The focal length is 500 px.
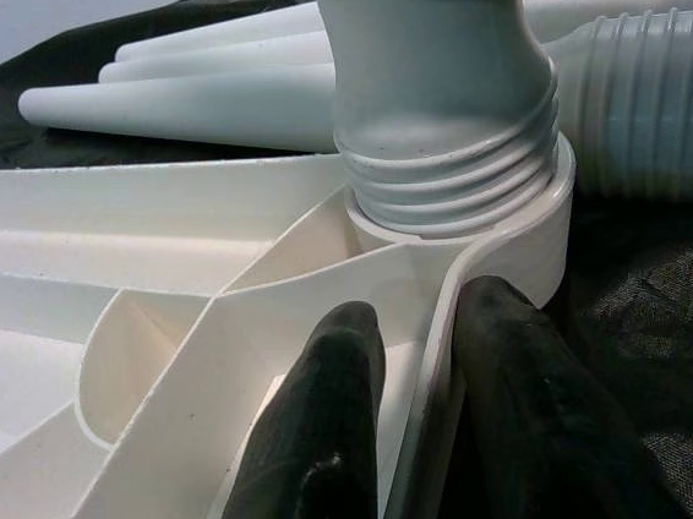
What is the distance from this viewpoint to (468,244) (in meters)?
0.104

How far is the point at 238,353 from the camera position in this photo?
132mm

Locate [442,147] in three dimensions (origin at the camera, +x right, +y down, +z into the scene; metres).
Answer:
(0.019, -0.022, 0.098)

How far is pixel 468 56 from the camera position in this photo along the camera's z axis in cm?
8.6

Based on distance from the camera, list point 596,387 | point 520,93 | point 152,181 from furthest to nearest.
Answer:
point 152,181
point 520,93
point 596,387

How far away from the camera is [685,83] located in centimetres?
10.2

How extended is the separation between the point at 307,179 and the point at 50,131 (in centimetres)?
26.7

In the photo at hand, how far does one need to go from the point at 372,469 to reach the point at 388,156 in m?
0.063

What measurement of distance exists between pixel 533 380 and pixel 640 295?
0.228 ft

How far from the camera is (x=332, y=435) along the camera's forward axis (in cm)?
6.1

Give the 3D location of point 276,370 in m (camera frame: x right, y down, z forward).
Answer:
(-0.020, 0.031, 0.142)

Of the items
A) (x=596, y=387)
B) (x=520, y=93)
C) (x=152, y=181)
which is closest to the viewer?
(x=596, y=387)

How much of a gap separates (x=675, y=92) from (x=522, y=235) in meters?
0.046

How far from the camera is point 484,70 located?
88mm

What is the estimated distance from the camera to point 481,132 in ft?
0.316

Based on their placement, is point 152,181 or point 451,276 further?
point 152,181

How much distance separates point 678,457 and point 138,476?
0.342ft

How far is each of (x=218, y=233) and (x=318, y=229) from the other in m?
0.075

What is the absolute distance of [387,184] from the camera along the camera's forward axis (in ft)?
0.357

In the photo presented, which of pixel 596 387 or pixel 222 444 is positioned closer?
pixel 596 387

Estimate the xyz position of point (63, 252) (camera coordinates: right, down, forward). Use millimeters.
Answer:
(-133, -3, 241)

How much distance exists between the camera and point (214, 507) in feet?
0.390

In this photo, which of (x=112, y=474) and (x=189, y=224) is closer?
(x=112, y=474)
